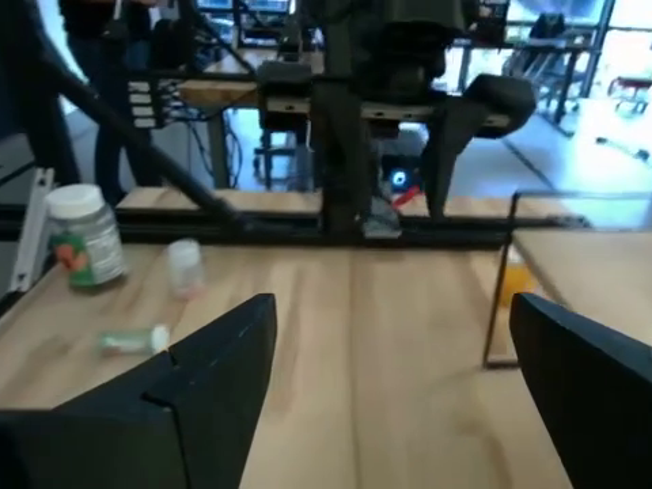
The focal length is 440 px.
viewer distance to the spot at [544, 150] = 3407 mm
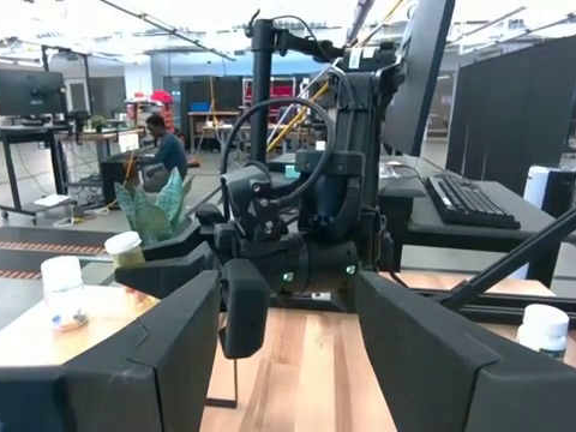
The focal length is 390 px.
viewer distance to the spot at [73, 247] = 3100 mm
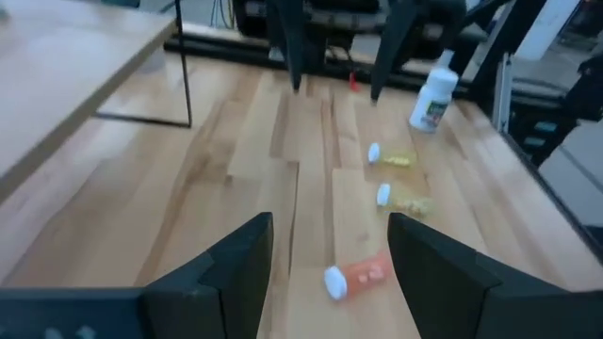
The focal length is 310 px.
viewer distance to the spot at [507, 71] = 568 mm
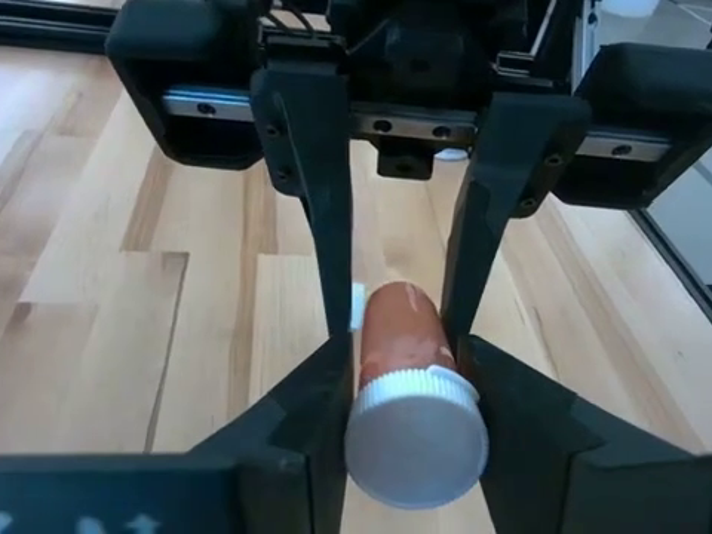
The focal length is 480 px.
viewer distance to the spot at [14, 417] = 226 mm
